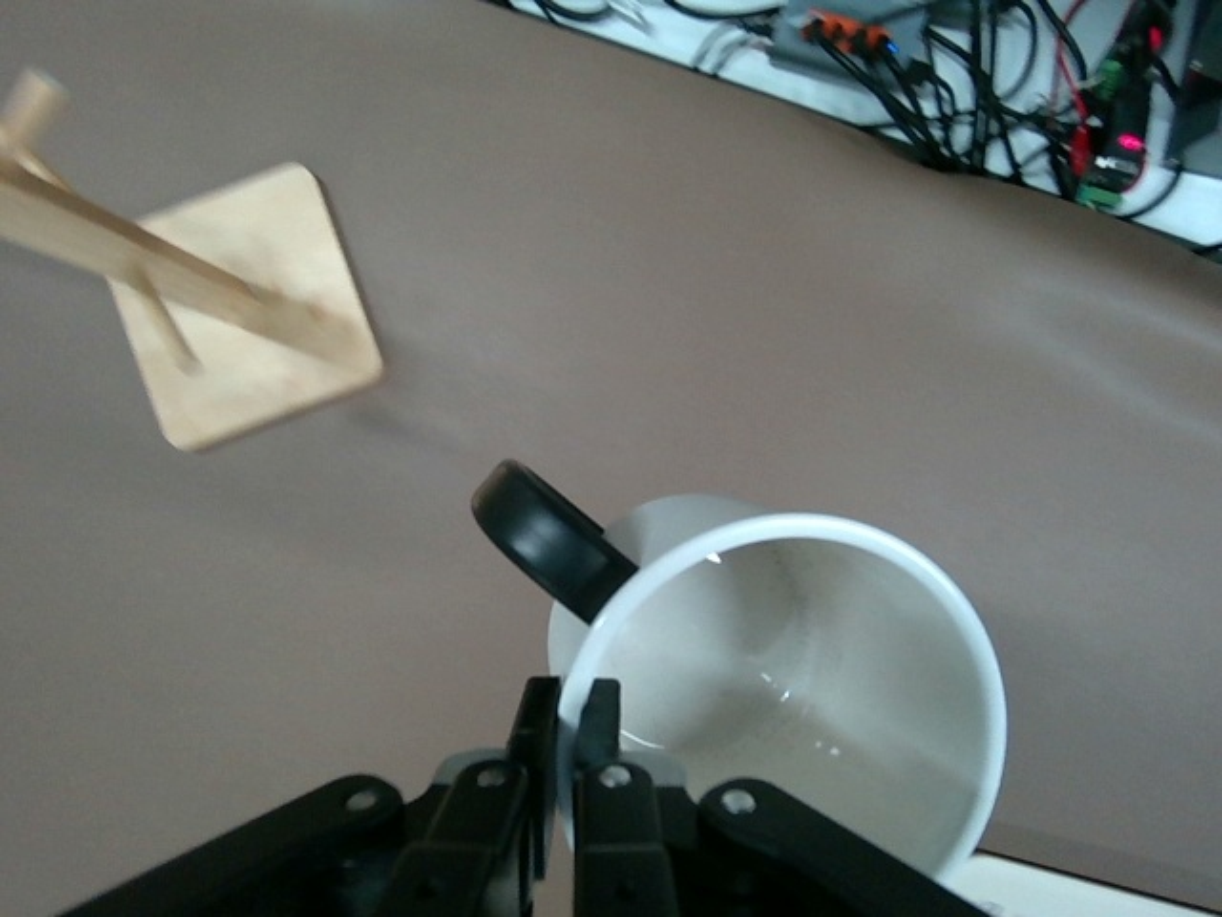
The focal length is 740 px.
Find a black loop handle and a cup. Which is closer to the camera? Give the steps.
Black loop handle: at (558, 545), depth ≈ 15.4 cm
Cup: at (795, 650), depth ≈ 22.5 cm
Depths: 15.4 < 22.5
Closer: black loop handle
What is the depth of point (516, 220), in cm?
52.7
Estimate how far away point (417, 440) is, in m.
0.524
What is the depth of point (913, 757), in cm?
17.5
